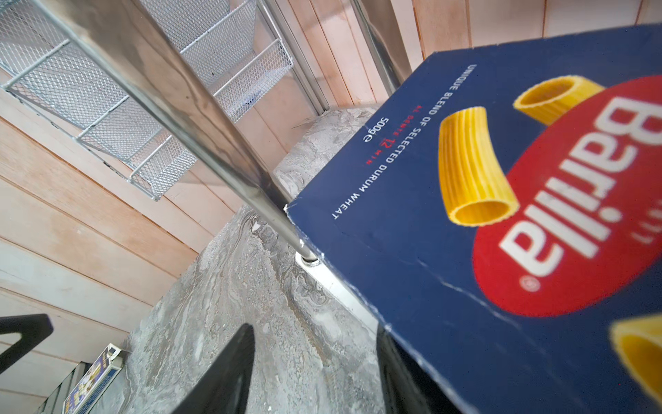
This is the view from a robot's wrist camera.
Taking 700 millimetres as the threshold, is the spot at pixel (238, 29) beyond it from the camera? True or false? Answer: false
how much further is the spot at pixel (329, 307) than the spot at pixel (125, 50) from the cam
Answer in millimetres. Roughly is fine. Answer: About 134 millimetres further away.
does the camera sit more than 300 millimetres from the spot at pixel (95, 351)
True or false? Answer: true
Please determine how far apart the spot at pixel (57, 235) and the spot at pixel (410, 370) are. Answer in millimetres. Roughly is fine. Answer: Around 577 millimetres, point to point.
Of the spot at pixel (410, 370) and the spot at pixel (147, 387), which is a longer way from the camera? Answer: My answer is the spot at pixel (147, 387).
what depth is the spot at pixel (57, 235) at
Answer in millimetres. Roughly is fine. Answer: I'd estimate 398 millimetres.
